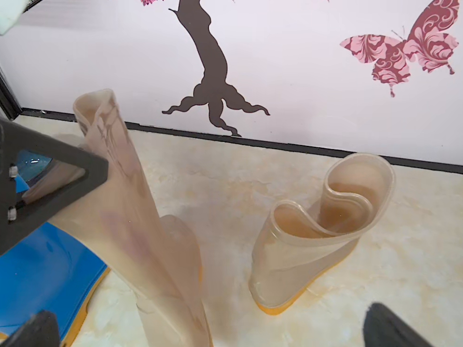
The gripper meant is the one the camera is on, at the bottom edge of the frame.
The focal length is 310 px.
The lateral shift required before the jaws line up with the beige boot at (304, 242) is three inches to the right.
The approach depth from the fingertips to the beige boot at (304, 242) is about five inches.
